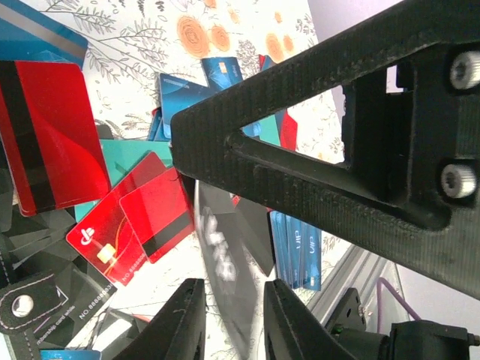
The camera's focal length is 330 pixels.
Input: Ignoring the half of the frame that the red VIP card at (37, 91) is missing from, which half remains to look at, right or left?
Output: Left.
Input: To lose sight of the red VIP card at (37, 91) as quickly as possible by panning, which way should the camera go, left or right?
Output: Right.
